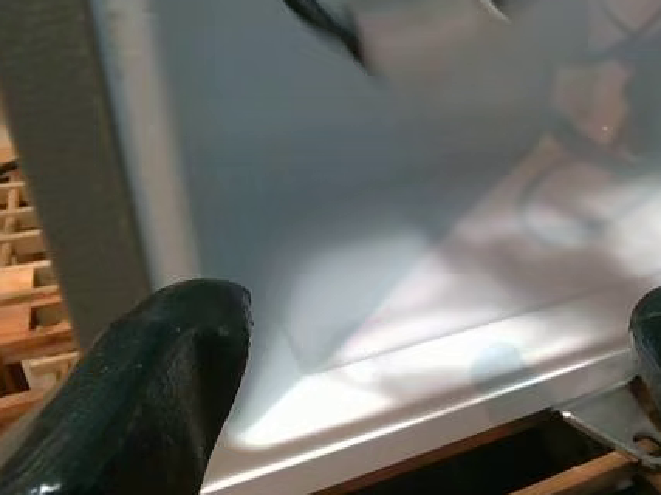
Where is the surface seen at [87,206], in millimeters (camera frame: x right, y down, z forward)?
(-56, -9, 151)

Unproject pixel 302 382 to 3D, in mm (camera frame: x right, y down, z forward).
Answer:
(-11, 54, 254)

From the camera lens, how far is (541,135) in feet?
1.387

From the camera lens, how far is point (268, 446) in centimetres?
22.9

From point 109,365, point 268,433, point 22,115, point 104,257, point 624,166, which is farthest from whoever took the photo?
point 624,166

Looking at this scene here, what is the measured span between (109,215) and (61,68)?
0.115ft

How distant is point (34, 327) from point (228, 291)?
281mm

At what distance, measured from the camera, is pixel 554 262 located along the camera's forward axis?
1.051 feet

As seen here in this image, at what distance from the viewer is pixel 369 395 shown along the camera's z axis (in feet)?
0.817

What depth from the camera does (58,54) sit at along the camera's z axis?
0.434 feet

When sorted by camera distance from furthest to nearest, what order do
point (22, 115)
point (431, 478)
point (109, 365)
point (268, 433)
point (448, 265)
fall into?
point (448, 265) → point (431, 478) → point (268, 433) → point (22, 115) → point (109, 365)

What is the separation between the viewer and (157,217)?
0.158 m

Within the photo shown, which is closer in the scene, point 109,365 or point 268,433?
point 109,365

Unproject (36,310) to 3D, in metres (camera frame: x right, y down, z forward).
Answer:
(-0.151, 0.033, 0.341)

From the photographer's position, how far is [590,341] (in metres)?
0.271

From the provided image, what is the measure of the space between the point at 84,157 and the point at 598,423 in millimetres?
236

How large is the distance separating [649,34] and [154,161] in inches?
14.53

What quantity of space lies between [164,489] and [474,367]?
205mm

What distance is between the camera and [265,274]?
12.27 inches

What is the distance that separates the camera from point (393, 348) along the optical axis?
10.62 inches

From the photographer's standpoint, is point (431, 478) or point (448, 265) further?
point (448, 265)

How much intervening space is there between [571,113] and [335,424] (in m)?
0.298

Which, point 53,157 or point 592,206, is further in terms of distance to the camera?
point 592,206
